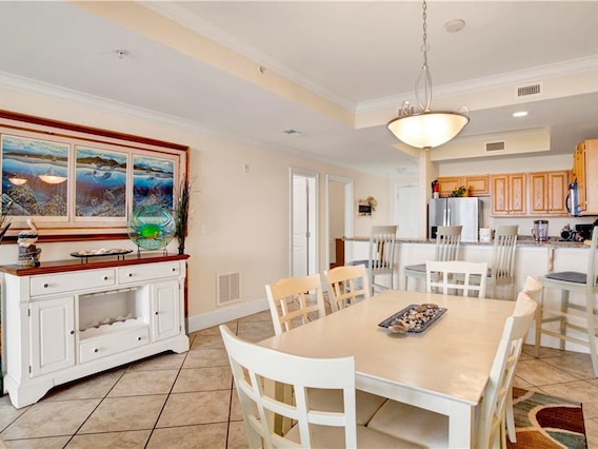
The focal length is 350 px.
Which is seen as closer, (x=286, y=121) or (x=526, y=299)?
(x=526, y=299)

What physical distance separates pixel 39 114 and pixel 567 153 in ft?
22.6

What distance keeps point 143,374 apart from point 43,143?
2041 millimetres

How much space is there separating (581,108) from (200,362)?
4280 millimetres

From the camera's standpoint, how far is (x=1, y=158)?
2.67 metres

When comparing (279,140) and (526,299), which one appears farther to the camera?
(279,140)

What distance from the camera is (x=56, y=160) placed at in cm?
295

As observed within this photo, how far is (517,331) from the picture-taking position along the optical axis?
3.67 feet

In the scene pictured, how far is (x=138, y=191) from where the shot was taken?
138 inches

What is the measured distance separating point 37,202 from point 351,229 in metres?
5.11

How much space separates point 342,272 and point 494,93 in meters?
2.41

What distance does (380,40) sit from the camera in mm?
2592

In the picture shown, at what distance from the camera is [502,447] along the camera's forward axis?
153 cm

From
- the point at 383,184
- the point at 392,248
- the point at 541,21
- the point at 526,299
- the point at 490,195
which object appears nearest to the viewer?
the point at 526,299

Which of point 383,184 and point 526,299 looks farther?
point 383,184

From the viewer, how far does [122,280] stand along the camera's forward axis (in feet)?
9.85

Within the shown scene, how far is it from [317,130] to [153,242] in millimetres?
2186

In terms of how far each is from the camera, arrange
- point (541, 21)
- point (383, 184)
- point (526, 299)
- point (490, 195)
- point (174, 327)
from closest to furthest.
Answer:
point (526, 299) → point (541, 21) → point (174, 327) → point (490, 195) → point (383, 184)

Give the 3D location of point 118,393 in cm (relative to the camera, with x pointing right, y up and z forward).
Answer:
(-133, -124, 262)

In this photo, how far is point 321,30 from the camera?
2458 millimetres

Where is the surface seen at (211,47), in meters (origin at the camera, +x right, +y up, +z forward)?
(-0.62, 1.24, 2.49)

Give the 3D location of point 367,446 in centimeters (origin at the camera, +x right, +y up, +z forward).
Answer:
(24, -76, 120)

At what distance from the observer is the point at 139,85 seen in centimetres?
286
